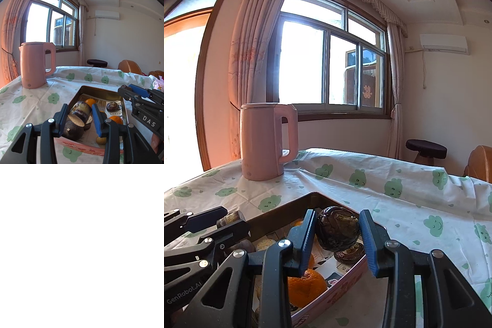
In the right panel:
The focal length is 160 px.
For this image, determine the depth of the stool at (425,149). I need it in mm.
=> 1630
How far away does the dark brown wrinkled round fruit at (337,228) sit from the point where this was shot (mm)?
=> 105
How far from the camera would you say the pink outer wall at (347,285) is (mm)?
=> 127
